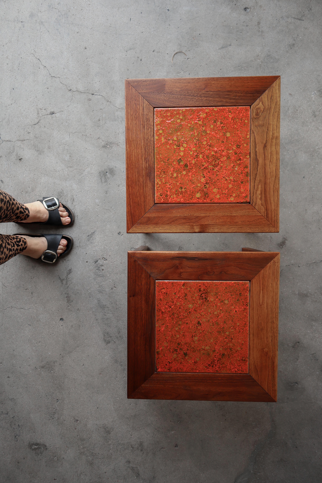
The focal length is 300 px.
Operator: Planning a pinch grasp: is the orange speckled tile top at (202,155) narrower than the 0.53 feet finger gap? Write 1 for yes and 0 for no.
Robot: 0
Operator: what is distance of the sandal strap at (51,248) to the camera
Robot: ~4.2 feet.
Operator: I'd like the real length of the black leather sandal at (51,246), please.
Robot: ~0.8 feet.
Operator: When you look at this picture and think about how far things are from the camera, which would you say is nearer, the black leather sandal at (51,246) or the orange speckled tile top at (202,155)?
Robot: The orange speckled tile top.
